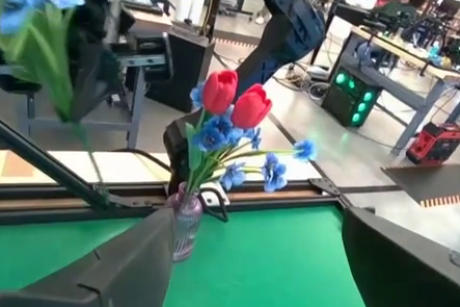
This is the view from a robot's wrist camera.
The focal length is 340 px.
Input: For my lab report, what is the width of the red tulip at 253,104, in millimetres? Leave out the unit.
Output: 31
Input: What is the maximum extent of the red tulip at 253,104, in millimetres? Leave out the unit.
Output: 44
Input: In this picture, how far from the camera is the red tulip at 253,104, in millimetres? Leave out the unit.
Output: 326
